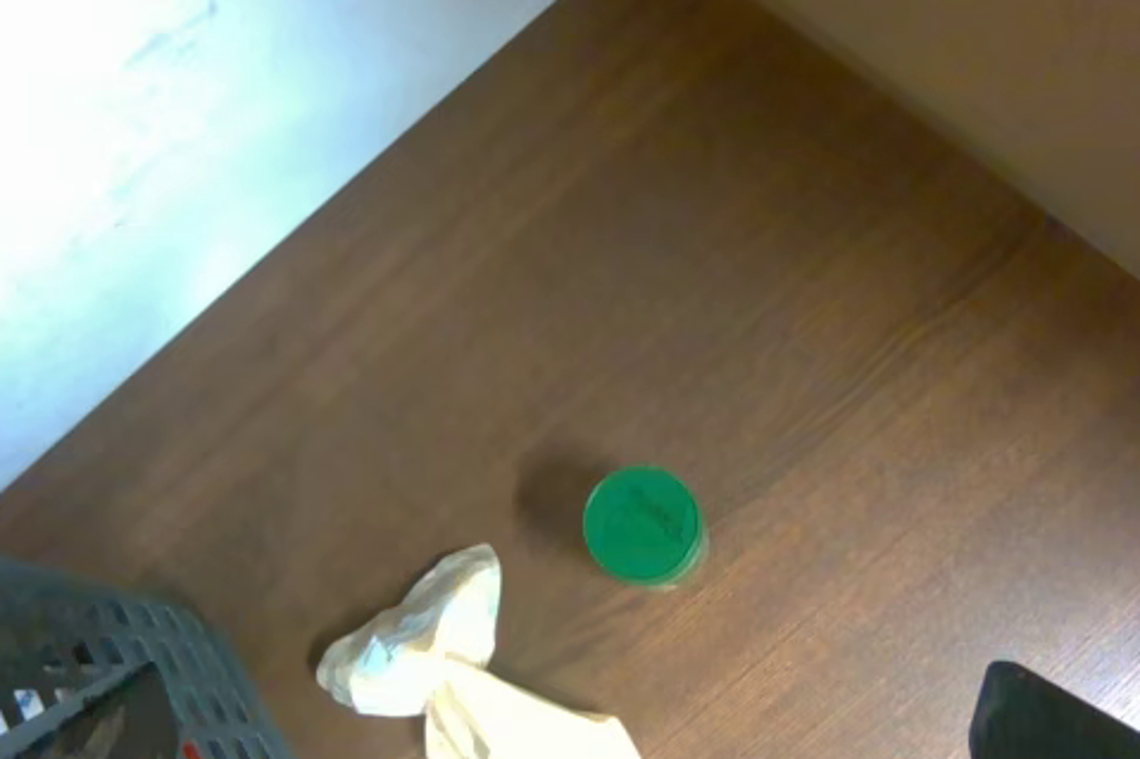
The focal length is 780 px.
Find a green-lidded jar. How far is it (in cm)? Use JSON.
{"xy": [643, 519], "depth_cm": 43.6}
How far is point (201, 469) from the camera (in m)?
0.61
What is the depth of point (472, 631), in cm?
47.9
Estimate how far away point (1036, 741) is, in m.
0.08
